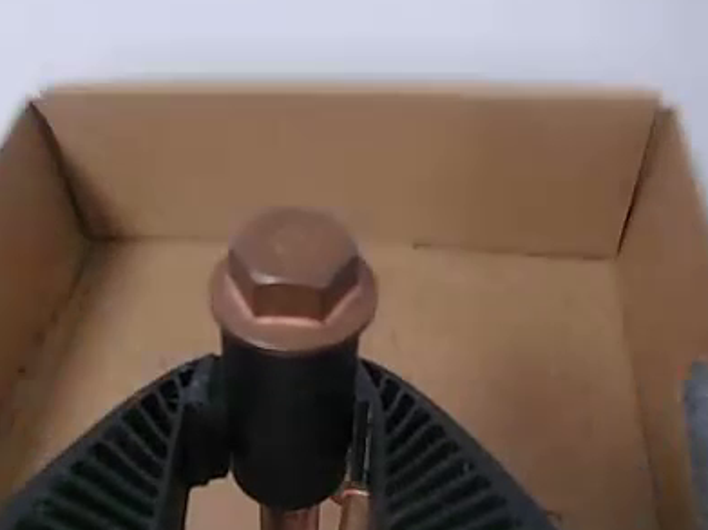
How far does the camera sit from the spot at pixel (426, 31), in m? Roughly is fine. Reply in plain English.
Maybe 0.25 metres.

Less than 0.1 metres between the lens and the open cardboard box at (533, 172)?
No

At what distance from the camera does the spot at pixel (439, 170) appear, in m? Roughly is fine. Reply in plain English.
Its depth is about 0.25 metres.

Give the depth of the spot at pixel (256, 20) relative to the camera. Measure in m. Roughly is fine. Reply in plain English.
I'd estimate 0.26 metres.

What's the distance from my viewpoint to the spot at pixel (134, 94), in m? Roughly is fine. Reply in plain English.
Around 0.24 metres.

